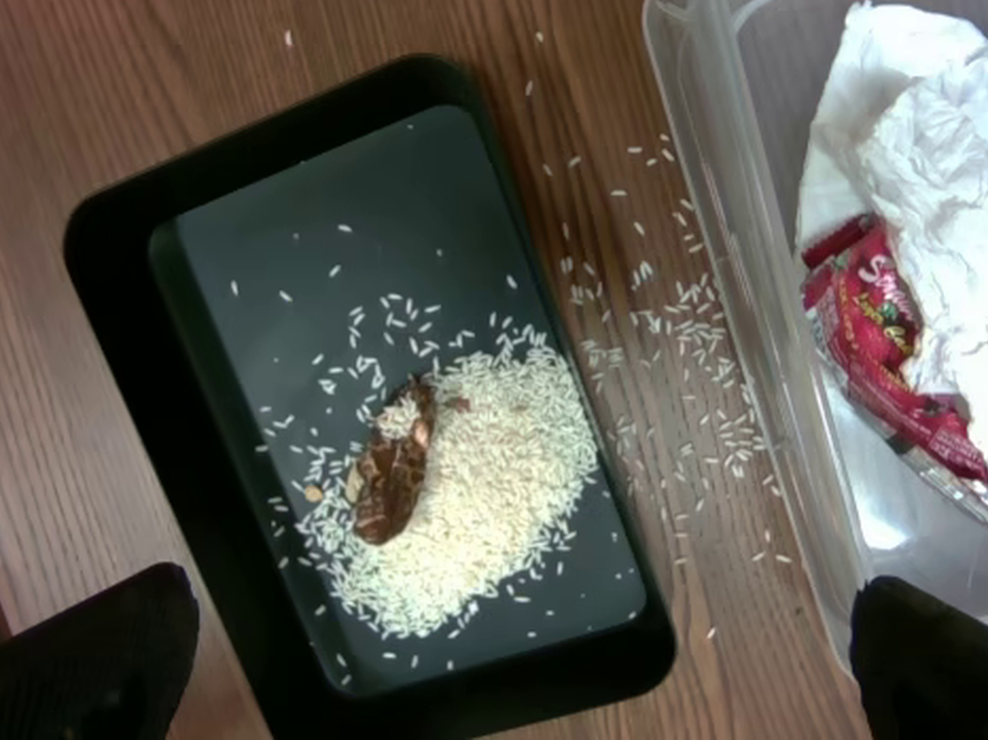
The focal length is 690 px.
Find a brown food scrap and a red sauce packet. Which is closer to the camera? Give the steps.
Brown food scrap: at (391, 467), depth: about 29.4 cm
Red sauce packet: at (857, 302), depth: about 26.2 cm
Comparison: 26.2 < 29.4
Answer: red sauce packet
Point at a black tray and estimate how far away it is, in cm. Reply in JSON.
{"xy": [225, 219], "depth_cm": 30.8}
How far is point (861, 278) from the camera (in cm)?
26.1
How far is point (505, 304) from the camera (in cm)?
30.1
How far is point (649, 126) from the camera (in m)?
0.28
